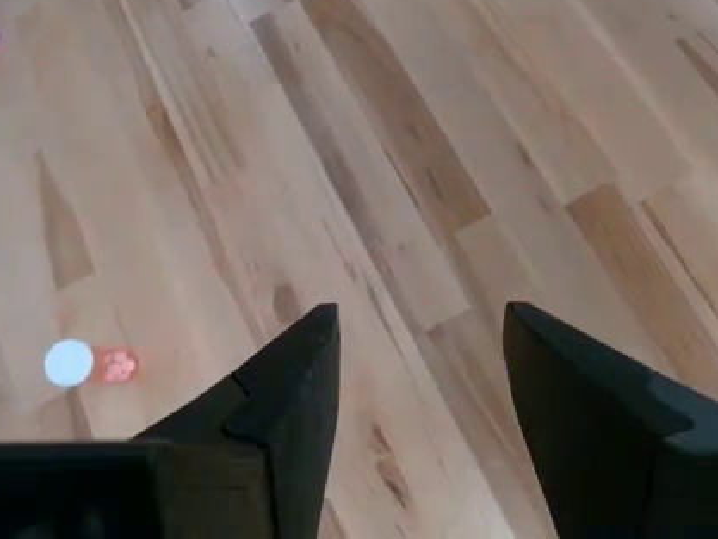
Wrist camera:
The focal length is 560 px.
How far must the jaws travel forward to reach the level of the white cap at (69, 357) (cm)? About 17.8 centimetres.
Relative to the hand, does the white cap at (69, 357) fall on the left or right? I'd say left.
